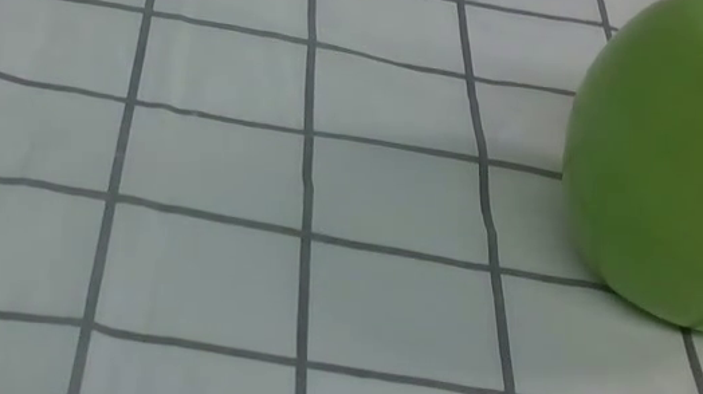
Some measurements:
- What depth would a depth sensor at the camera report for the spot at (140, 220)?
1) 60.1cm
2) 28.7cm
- 2
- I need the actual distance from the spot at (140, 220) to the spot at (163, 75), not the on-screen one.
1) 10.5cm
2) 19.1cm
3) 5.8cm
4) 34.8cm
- 3
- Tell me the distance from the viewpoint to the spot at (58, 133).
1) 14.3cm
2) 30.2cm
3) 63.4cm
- 2
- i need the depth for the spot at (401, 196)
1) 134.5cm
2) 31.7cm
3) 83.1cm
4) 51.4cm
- 2
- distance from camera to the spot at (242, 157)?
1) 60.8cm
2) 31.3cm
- 2
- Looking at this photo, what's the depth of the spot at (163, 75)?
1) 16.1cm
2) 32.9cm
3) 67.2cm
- 2
